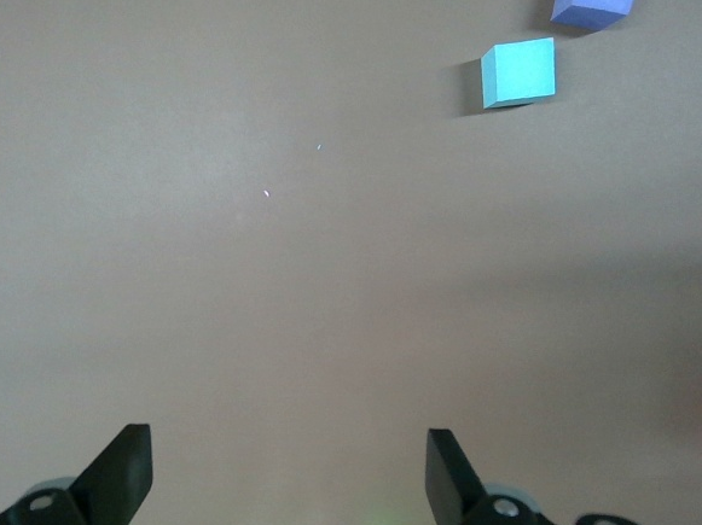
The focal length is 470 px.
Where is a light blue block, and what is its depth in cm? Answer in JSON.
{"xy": [517, 70], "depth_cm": 50.1}
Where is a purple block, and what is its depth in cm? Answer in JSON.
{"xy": [593, 5], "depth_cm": 48.4}
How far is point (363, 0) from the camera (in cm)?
55.0
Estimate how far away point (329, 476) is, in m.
0.680
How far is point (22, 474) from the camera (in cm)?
71.5
